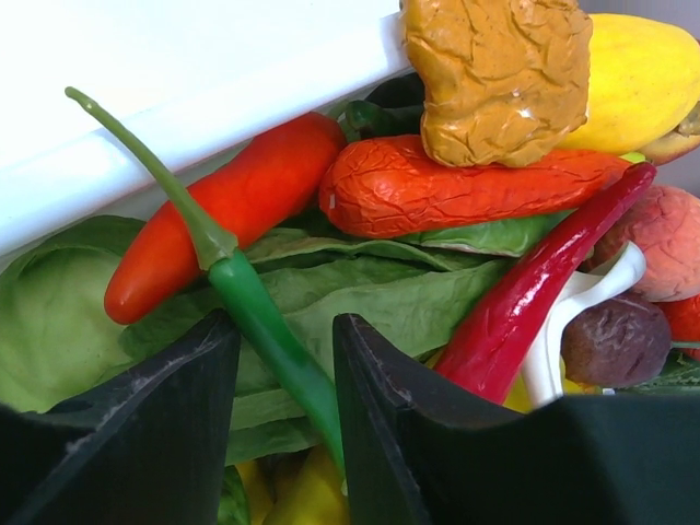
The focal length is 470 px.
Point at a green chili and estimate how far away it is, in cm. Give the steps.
Position in the image: (253, 295)
Endpoints: (208, 278), (243, 253)
Size in the image = √((243 - 208)² + (278 - 253)²) = 43 px
Actual size ≈ 1.1 cm
Depth = focal length × actual size / size in the image = 470 × 1.1 / 43 = 12.0 cm
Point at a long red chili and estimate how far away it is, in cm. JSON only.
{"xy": [533, 284], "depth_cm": 18.7}
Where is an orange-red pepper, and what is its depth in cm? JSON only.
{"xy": [237, 203], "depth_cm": 14.5}
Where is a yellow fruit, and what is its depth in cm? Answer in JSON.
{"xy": [641, 77], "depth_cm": 18.1}
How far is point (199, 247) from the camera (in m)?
0.12
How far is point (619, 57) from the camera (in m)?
0.18
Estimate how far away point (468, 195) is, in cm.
16.8
